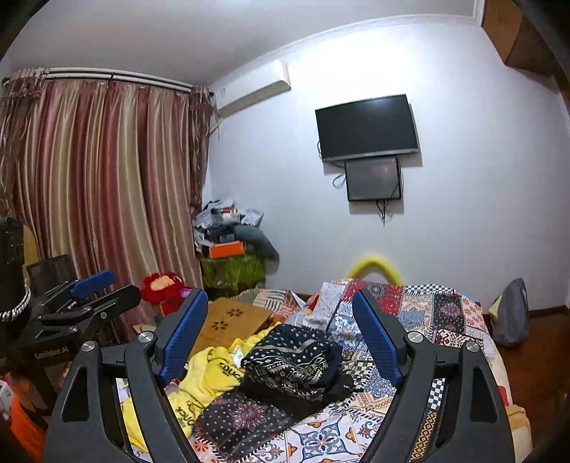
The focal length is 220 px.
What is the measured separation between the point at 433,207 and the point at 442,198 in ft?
0.322

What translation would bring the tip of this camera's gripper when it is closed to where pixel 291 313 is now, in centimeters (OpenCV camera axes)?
(7.2, 38.8, 105.9)

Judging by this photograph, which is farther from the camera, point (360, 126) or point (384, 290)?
point (360, 126)

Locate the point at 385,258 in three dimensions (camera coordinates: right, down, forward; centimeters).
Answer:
(79.0, 15.5, 148.4)

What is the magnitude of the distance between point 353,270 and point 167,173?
6.019 feet

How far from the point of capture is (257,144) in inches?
76.02

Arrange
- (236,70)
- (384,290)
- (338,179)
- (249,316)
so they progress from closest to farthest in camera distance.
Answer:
(384,290) < (249,316) < (338,179) < (236,70)

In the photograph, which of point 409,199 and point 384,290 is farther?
point 409,199

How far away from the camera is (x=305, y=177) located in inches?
68.20

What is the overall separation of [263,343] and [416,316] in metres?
0.569

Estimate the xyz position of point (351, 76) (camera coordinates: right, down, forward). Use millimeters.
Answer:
(574, -1264, 1311)

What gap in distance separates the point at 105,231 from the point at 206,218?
96.8 cm

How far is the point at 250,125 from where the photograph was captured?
1928 mm

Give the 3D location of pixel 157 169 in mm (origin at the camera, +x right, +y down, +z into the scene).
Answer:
(-1110, -627, 1742)

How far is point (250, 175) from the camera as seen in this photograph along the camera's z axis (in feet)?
6.670

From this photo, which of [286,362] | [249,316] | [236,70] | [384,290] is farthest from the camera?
[236,70]

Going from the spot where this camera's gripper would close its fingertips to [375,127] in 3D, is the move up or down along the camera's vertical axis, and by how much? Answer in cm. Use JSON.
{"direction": "up", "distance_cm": 79.5}

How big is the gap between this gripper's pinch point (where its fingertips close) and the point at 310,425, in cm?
42.2

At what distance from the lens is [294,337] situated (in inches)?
21.37

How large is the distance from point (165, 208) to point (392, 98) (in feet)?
6.697

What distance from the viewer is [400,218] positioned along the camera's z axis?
54.15 inches

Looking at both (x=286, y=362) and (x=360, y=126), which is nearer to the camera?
(x=286, y=362)

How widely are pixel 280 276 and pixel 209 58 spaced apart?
2.262 meters

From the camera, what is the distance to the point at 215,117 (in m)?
2.159

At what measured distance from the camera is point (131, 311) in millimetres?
1408

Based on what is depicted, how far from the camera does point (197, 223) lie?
204.4 cm

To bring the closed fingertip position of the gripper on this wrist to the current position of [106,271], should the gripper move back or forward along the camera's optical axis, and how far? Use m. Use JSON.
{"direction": "forward", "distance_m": 0.055}
